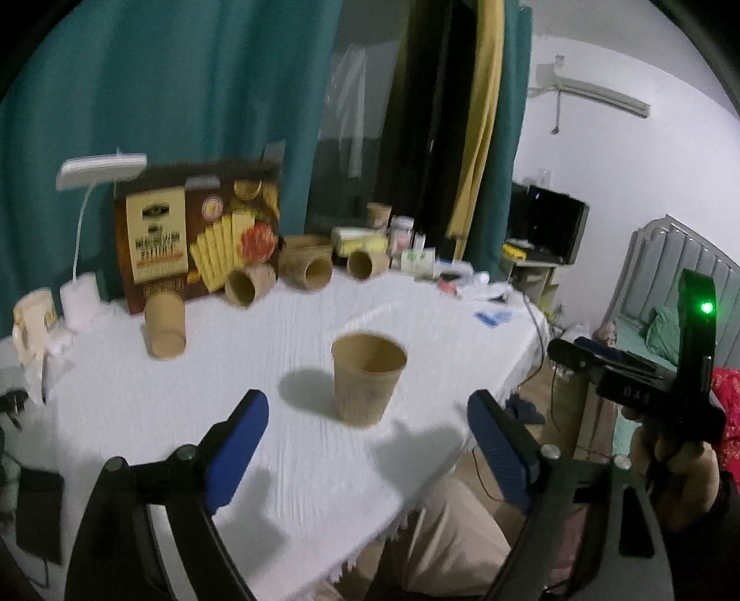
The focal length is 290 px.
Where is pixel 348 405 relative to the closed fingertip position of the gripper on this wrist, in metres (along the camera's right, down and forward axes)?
(-0.018, 0.053, 0.141)

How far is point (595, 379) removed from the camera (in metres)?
0.146

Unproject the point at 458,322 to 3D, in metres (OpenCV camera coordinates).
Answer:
(0.175, 0.014, 0.523)

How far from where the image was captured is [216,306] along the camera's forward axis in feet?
1.528

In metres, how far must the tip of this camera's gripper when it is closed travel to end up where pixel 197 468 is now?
0.084

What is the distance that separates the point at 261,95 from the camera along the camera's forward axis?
0.451 m

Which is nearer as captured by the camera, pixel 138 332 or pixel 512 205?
pixel 138 332

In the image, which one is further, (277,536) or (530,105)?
(530,105)

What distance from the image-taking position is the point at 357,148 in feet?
4.455

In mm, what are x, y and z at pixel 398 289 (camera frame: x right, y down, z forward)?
(71, -59, 632)

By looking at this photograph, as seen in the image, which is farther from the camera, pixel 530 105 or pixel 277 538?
pixel 530 105

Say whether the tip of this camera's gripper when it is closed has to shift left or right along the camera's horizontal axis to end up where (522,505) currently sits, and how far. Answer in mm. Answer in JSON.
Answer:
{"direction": "right", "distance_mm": 45}

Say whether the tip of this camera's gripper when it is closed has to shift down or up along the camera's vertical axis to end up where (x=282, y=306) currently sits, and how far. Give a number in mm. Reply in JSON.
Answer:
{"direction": "up", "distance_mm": 51}

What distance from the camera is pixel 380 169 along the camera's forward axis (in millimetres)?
1309

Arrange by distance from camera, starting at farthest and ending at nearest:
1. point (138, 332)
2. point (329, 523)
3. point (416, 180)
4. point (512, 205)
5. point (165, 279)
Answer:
point (512, 205)
point (416, 180)
point (165, 279)
point (138, 332)
point (329, 523)

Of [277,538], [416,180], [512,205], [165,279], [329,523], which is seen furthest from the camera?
[512,205]

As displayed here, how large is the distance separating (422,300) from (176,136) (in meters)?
0.625

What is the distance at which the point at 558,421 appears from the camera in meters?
1.236

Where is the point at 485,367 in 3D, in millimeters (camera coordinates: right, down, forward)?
(186, 80, 412)

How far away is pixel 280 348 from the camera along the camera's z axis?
39.0 cm

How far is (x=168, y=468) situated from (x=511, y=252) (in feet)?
4.702

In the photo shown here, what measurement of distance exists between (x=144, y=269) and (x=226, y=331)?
0.649 feet

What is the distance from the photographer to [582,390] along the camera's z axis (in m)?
1.482

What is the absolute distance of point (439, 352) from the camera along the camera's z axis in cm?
43.2

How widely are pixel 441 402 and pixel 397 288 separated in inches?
13.43

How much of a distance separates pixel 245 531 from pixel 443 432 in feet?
0.753

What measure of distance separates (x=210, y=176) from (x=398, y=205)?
1.055 metres
